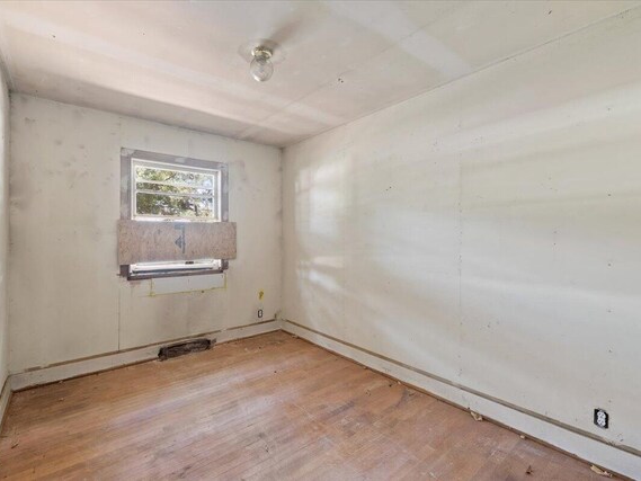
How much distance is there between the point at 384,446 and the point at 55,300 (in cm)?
306

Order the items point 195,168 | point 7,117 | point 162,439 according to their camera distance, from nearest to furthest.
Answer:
point 162,439
point 7,117
point 195,168

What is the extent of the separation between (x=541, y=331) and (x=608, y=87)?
1531 millimetres

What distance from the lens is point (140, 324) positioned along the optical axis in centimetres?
326

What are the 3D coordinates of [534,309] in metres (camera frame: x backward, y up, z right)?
(-2.08, -0.46, 1.43)

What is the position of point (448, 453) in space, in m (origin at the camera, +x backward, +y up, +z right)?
(-1.94, -1.34, 0.81)

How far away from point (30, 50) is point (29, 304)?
205 centimetres

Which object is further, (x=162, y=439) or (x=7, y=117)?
(x=7, y=117)

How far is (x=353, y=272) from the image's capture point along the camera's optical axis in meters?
3.36

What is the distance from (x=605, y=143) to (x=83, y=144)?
4.12 m

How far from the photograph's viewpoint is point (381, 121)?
305cm

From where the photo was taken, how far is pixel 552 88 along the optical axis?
2.00 m

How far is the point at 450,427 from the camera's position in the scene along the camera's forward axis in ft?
7.22

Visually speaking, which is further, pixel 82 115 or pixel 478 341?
pixel 82 115

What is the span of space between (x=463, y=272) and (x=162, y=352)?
3.14 metres

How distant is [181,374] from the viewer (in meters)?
2.98

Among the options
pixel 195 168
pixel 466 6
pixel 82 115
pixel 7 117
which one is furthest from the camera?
pixel 195 168

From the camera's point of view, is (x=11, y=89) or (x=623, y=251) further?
(x=11, y=89)

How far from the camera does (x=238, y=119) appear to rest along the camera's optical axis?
10.8ft

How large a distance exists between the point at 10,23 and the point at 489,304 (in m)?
3.55

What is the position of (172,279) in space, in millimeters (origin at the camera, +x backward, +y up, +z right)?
(-3457, -445, -1666)

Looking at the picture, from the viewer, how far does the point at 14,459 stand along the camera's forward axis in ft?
5.99

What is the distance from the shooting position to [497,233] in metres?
2.26
